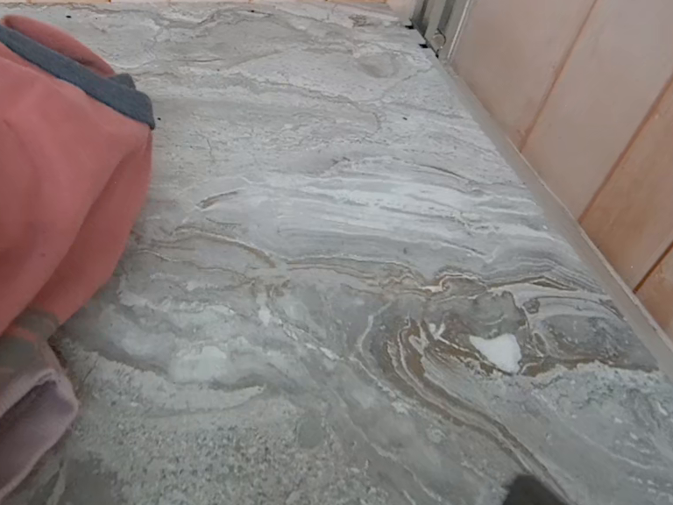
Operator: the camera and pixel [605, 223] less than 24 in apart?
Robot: Yes
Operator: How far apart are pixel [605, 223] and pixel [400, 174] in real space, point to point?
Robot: Roughly 5.9 in
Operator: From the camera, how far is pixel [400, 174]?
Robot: Roughly 13.8 in
